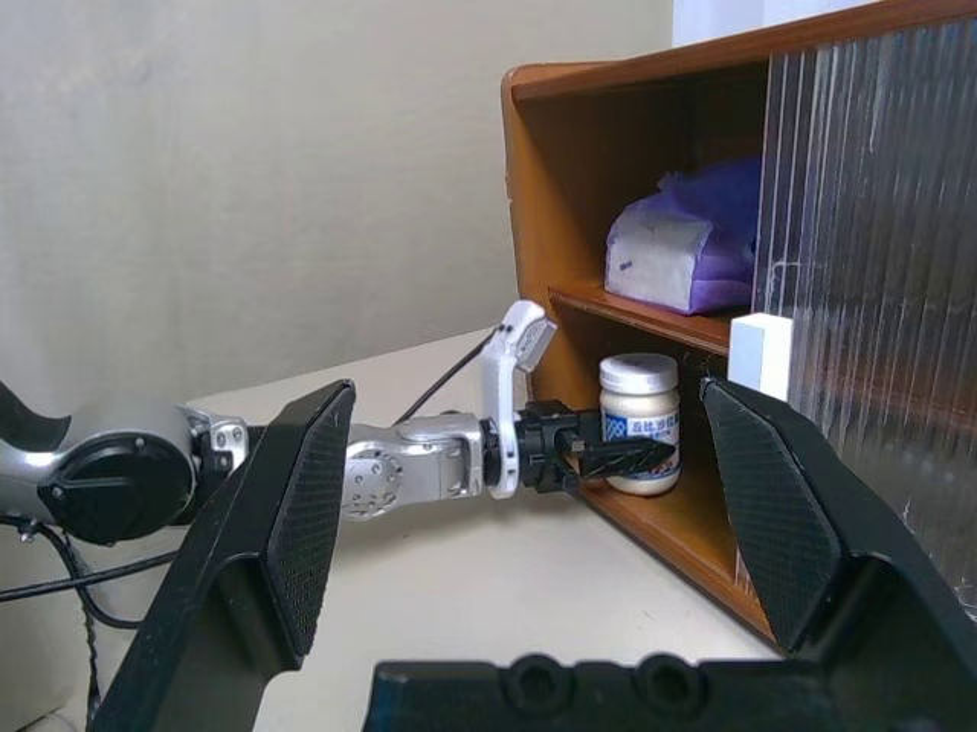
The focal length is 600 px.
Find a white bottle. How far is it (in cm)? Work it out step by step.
Position in the image: (638, 382)
Edge pixels: (604, 425), (679, 423)
Size in pixels = √((679 - 604)² + (425 - 423)²) = 75 px
True size ≈ 5.0 cm
Depth = focal length · true size / size in pixels = 600 · 5.0 / 75 = 40.0 cm
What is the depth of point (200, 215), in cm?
86.3
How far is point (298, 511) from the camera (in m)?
0.08
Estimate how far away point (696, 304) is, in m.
0.34
